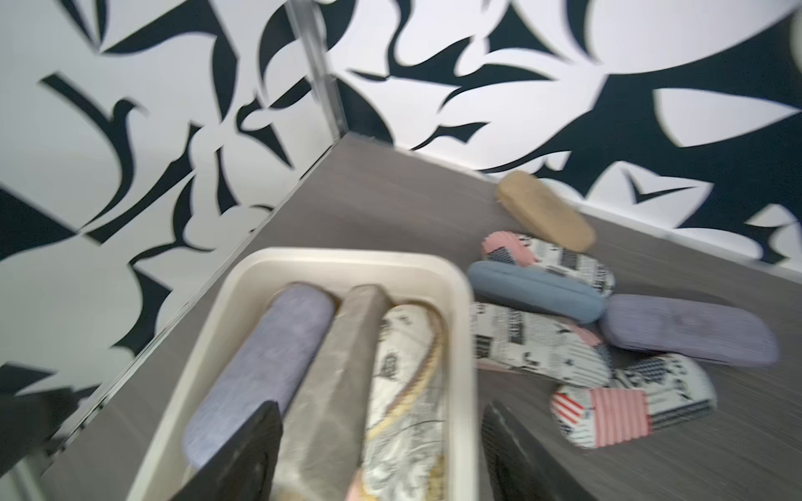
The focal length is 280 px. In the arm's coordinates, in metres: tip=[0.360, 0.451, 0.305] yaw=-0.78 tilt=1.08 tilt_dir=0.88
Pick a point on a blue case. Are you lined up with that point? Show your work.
Blue case: at (533, 291)
Going straight down, the gripper lands at: (418, 438)
Offset right in the image ≈ 0.142 m
Offset up in the image ≈ 0.148 m
Image right, in the arm's axes = (cos(yaw), sin(yaw)) = (cos(-0.78), sin(-0.78)) = (0.711, -0.703)
Image up, in the arm's axes = (-sin(yaw), cos(yaw)) = (0.703, 0.711)
Move = offset right × image right + offset up × image up = 0.142 × (0.711, -0.703) + 0.148 × (0.703, 0.711) = (0.205, 0.005) m
New position = tip + move = (0.360, 0.451) + (0.205, 0.005) = (0.565, 0.456) m
Length of the move = √(0.205² + 0.005²) = 0.205 m
Lined up (within 0.02 m)? 0.205 ≥ 0.02, so no
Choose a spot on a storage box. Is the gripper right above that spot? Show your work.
Storage box: at (347, 257)
Going straight down, the gripper lands at: (418, 438)
Offset right in the image ≈ -0.059 m
Offset up in the image ≈ 0.137 m
Image right, in the arm's axes = (cos(yaw), sin(yaw)) = (cos(-0.78), sin(-0.78)) = (0.711, -0.703)
Image up, in the arm's axes = (-sin(yaw), cos(yaw)) = (0.703, 0.711)
Move = offset right × image right + offset up × image up = -0.059 × (0.711, -0.703) + 0.137 × (0.703, 0.711) = (0.054, 0.139) m
New position = tip + move = (0.360, 0.451) + (0.054, 0.139) = (0.414, 0.590) m
Length of the move = √(0.054² + 0.139²) = 0.149 m
Lined up (within 0.02 m)? 0.149 ≥ 0.02, so no
